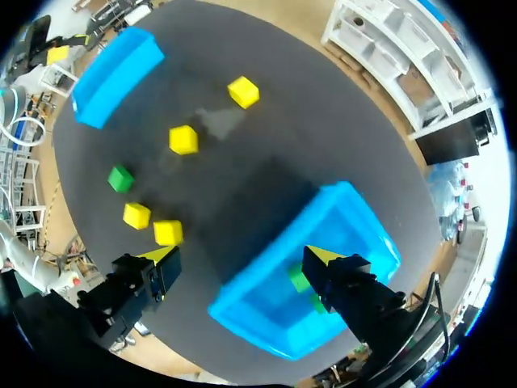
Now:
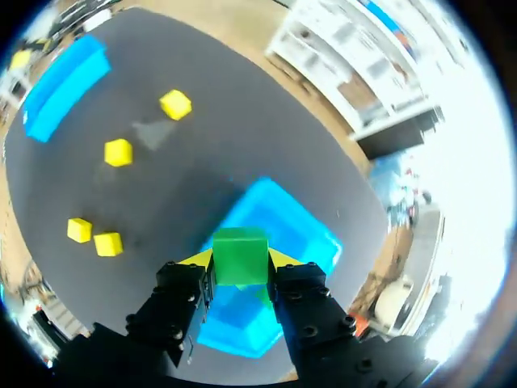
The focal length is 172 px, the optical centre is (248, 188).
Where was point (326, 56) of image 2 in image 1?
[382, 45]
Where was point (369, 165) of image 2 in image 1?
[427, 169]
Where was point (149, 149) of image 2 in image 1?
[216, 137]
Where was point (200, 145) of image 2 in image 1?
[273, 136]
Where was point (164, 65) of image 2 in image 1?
[225, 51]
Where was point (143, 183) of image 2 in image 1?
[209, 174]
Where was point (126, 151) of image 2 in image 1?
[192, 139]
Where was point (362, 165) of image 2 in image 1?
[422, 168]
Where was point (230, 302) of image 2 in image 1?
[283, 302]
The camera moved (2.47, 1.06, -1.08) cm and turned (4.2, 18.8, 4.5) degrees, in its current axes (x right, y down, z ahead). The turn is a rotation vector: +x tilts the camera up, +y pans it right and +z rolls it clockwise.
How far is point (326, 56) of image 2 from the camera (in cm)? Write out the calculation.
Match in image 1: (382, 45)
Lens distortion: too large to triangulate
Depth by eye ≈ 88.2 cm
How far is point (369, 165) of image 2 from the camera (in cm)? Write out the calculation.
Match in image 1: (427, 169)
Lens distortion: too large to triangulate
Depth by eye ≈ 137.3 cm
